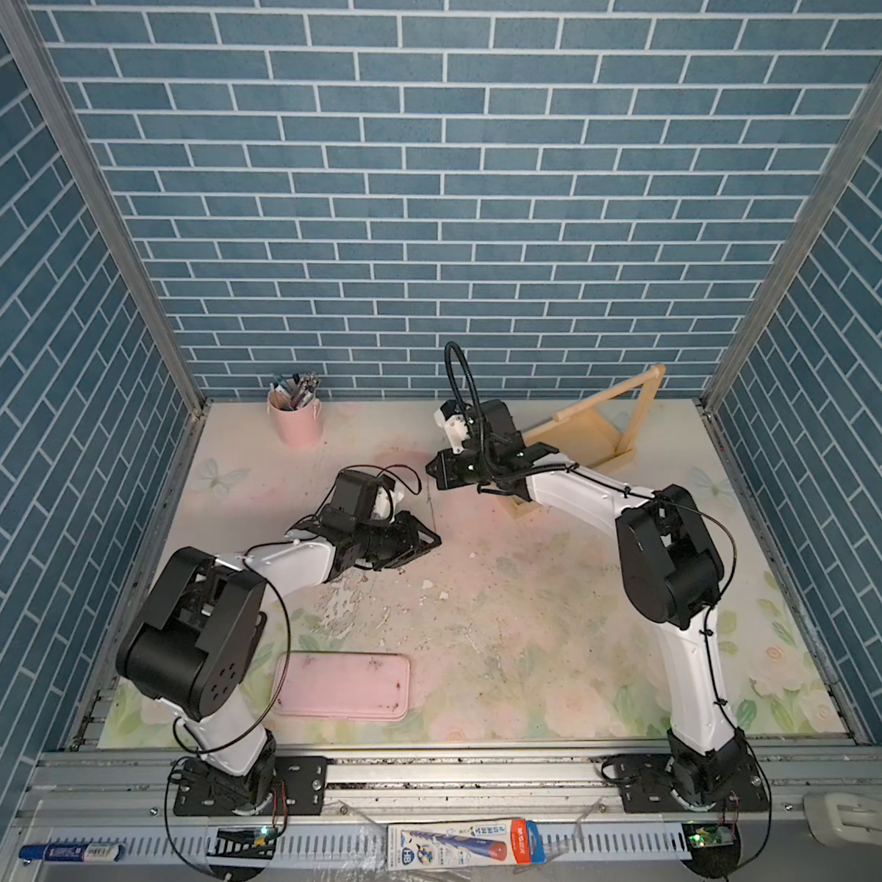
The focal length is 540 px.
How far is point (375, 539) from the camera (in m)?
0.80
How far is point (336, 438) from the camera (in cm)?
116.8
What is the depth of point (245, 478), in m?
1.10
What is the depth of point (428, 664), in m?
0.86
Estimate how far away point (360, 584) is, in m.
0.95
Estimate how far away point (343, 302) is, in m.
1.07
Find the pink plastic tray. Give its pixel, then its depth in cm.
(309, 685), 82.1 cm
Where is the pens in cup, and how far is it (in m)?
(298, 390), 1.021 m
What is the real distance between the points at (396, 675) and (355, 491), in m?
0.30
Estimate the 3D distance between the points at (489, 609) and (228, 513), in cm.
55.1
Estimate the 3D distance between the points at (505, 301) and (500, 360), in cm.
15.0
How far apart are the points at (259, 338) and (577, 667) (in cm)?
87.8
